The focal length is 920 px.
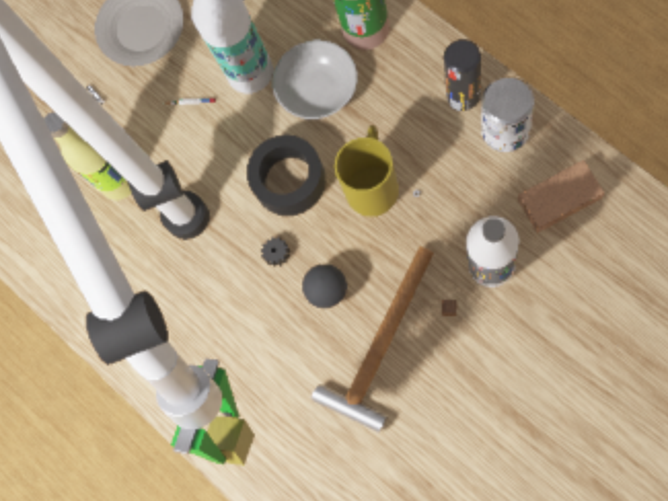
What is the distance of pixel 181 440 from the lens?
1005mm

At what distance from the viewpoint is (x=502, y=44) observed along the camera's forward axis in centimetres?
223.8

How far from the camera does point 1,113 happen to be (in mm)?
809

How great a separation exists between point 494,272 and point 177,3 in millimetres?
701

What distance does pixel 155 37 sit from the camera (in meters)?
1.542

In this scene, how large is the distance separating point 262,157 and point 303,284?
21.2cm

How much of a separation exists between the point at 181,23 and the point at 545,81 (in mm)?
1006

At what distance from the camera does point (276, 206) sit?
1381 millimetres

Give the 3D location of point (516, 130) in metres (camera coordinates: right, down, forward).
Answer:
(0.264, -0.173, 1.322)

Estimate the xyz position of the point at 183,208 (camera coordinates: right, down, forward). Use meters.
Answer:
(-0.220, -0.061, 1.371)

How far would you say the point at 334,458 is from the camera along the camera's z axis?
4.303 ft

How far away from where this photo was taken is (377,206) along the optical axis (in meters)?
1.362

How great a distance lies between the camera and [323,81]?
147.4 centimetres

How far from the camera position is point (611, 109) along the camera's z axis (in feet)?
7.053

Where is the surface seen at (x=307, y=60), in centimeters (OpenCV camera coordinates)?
(-4.1, -30.0, 147.9)
